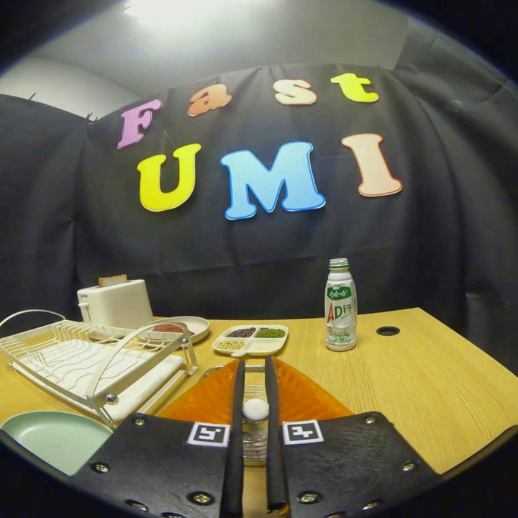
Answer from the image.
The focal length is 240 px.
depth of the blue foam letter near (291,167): 736 millimetres
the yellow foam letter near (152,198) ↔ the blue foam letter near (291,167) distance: 550 millimetres
